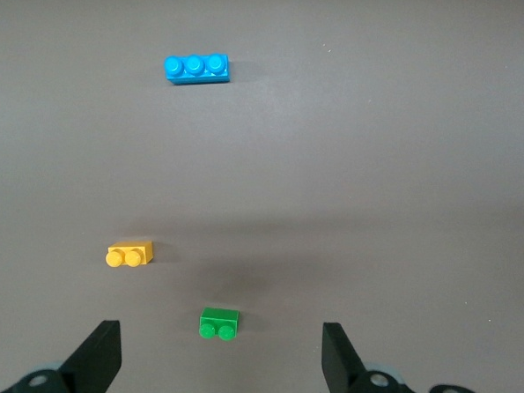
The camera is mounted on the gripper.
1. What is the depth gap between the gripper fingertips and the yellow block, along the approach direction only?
38.0 centimetres
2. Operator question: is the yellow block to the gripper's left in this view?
yes
